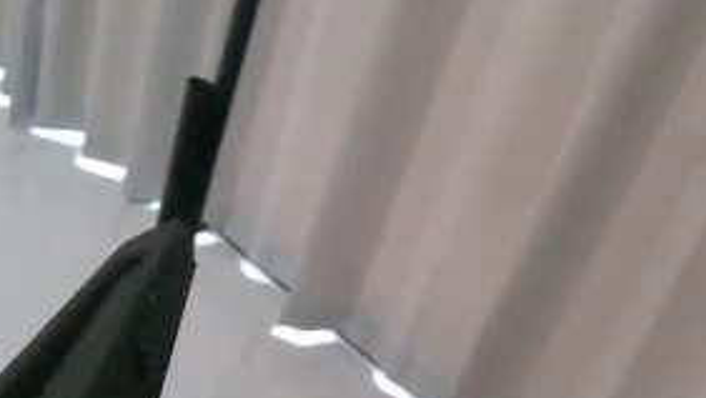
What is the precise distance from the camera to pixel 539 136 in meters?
1.331

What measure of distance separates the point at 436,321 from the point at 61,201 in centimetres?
91.7

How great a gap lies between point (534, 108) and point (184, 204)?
0.688 meters

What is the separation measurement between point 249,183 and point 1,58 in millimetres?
882

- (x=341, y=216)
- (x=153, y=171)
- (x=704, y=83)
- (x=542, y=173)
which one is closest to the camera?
(x=704, y=83)

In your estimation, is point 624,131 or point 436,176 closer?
point 624,131

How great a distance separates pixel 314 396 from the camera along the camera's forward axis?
5.142 feet

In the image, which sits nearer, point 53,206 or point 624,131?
point 624,131

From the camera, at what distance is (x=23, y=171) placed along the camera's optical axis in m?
1.948

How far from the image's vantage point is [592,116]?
4.064 ft

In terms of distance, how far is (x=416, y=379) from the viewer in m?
1.583

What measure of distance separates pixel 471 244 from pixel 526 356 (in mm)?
226

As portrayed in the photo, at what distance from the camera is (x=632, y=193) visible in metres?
1.250

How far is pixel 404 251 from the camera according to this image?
157.1 cm

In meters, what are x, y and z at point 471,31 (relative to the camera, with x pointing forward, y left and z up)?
(1.393, -0.206, 0.285)

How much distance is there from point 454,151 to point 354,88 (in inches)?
8.97

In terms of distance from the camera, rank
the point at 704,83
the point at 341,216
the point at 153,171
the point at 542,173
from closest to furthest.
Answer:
the point at 704,83 → the point at 542,173 → the point at 341,216 → the point at 153,171

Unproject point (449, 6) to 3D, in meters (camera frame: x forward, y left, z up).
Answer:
(1.412, -0.169, 0.330)

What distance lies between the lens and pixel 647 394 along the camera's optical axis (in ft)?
4.170

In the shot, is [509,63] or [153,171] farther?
[153,171]

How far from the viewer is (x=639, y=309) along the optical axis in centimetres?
126.0

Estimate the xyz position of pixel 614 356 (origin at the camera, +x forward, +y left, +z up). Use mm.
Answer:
(1301, -439, -263)

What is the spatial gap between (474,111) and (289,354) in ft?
2.063
